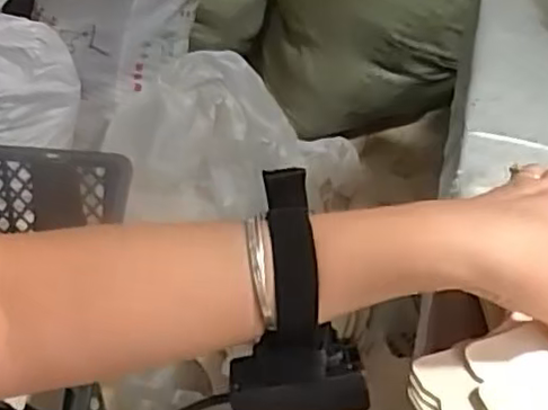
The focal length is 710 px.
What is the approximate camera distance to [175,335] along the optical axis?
350 mm

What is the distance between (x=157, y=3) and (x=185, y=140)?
0.275 metres

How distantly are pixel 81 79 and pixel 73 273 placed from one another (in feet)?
3.759

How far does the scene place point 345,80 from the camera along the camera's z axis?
4.781ft

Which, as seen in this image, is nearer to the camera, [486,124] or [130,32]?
[486,124]

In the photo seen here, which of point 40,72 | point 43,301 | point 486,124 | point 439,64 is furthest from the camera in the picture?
point 439,64

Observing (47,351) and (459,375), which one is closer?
(47,351)

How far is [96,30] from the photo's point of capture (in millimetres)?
1325

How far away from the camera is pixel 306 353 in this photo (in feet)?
1.192

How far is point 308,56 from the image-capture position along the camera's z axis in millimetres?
1476

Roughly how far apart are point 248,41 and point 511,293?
4.288ft

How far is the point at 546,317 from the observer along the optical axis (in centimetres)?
38.2

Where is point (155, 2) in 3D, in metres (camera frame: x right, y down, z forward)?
(-0.233, -0.397, 1.338)

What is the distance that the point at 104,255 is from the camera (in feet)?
1.132

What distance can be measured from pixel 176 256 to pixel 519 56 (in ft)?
1.538

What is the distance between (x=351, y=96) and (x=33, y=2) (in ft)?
2.259

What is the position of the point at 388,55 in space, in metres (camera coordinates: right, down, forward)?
(0.232, -0.306, 1.426)

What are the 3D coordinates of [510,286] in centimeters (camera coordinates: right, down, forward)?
(11.6, 3.8, 36.8)

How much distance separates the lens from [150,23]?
136.5 centimetres

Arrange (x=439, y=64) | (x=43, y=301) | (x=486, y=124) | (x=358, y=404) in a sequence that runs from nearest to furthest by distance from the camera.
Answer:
(x=43, y=301), (x=358, y=404), (x=486, y=124), (x=439, y=64)

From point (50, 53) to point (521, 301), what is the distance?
114.1 cm

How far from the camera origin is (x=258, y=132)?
140.2 cm
